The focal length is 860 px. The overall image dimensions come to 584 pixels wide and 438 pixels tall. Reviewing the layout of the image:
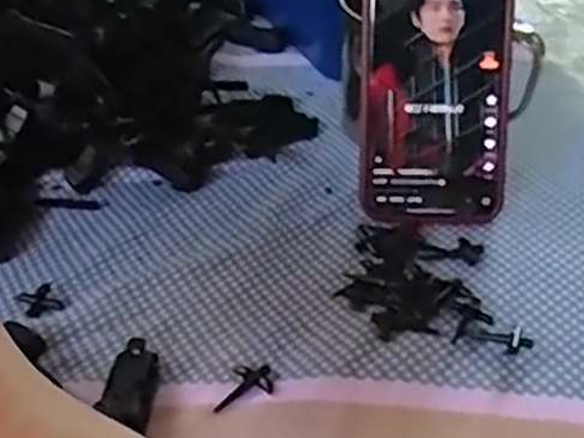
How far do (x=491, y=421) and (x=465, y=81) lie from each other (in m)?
0.182

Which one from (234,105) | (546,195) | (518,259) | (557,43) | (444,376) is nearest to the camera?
(444,376)

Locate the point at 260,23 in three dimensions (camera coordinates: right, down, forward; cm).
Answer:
(-2.5, -15.7, 68.3)

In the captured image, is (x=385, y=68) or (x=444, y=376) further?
(x=385, y=68)

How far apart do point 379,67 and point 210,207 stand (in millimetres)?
123

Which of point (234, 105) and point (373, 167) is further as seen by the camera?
point (234, 105)

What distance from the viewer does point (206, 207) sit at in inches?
19.23

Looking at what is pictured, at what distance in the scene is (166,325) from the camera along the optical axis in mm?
416

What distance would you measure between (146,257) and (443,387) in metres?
0.170

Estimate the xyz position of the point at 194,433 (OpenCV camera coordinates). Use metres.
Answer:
(-0.041, 0.089, 0.359)

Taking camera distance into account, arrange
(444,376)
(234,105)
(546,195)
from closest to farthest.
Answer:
(444,376), (546,195), (234,105)

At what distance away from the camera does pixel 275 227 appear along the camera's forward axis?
472 millimetres

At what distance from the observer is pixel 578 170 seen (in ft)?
1.662

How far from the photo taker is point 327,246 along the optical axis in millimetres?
456

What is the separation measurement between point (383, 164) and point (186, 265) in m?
0.118

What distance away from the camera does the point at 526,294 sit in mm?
422

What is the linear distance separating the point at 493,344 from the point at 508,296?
34 mm

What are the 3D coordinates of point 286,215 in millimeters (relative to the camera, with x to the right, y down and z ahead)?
(-3, -2, 479)

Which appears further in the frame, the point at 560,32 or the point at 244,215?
the point at 560,32

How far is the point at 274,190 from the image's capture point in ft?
1.635

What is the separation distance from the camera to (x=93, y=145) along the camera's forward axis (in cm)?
49.5

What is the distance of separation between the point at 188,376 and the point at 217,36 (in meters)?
0.332

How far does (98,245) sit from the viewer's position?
0.462 meters
